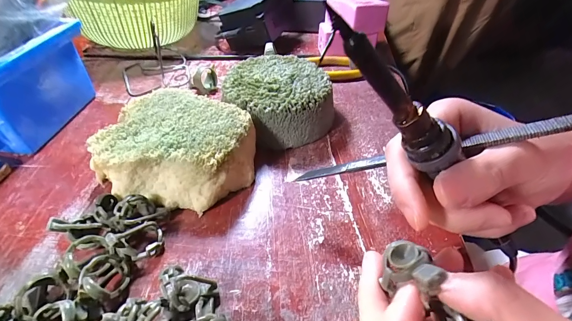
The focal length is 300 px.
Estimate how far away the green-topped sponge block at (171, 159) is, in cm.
24.4
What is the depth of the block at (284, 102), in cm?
29.1
